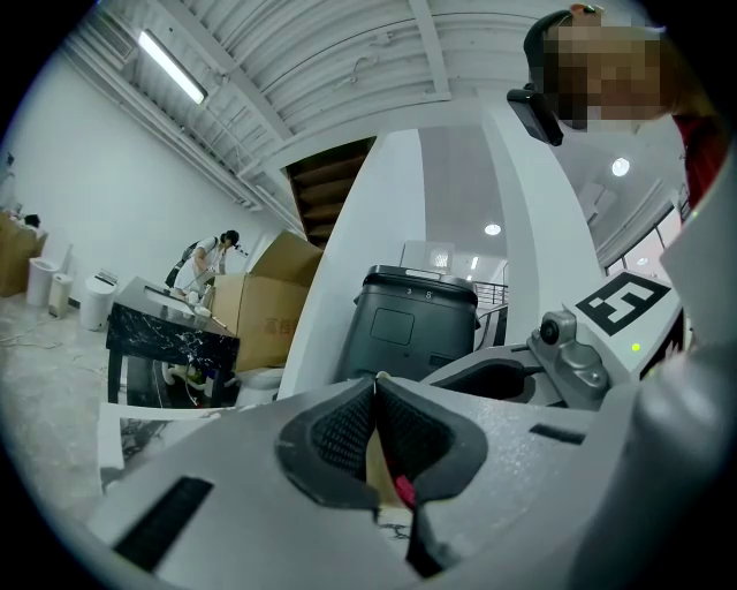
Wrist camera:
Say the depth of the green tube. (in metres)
This photo doesn't show any green tube.
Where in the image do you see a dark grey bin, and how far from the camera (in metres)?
(413, 323), 0.66 m
